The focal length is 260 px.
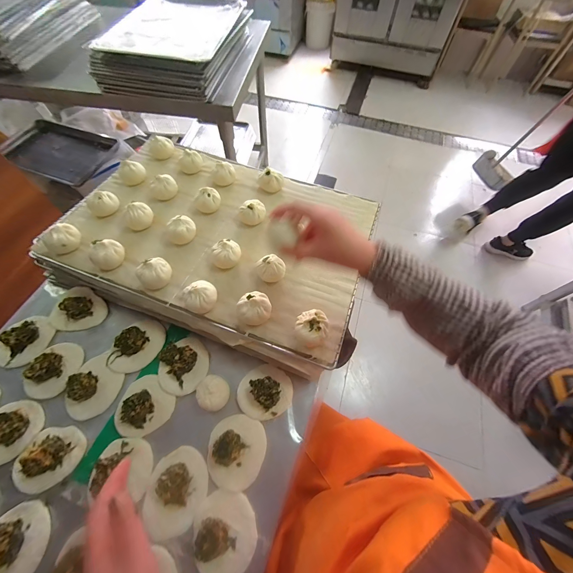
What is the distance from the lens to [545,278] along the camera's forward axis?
5.148ft

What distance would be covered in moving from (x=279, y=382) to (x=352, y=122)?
8.139ft

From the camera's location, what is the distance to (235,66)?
1040mm

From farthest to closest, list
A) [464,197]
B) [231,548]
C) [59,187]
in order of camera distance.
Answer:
[464,197], [59,187], [231,548]

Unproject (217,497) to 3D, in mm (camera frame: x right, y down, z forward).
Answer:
(-101, 308, 382)

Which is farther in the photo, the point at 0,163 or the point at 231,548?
the point at 0,163

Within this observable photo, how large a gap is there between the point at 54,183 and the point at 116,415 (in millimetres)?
1665

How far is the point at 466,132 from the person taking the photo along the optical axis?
6.898ft

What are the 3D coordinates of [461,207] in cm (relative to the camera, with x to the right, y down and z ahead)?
(124.7, -56.0, 187.3)

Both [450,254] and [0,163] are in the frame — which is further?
[450,254]

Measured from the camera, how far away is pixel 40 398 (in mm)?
438

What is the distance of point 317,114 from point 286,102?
1.216ft

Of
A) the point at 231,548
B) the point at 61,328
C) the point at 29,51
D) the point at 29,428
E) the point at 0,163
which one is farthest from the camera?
the point at 29,51

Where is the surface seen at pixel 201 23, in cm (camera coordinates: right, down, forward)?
(-33.0, -101.7, 101.5)

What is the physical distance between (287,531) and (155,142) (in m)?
0.808

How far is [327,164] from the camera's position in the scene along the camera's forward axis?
1.976m

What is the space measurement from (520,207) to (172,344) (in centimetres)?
196.3

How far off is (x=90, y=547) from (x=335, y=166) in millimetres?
2149

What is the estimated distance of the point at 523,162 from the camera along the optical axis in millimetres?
2017

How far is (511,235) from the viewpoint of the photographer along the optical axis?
1.485 m

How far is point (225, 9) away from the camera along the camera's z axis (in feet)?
3.506

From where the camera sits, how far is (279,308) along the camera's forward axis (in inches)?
17.51

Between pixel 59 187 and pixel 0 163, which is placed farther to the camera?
pixel 59 187
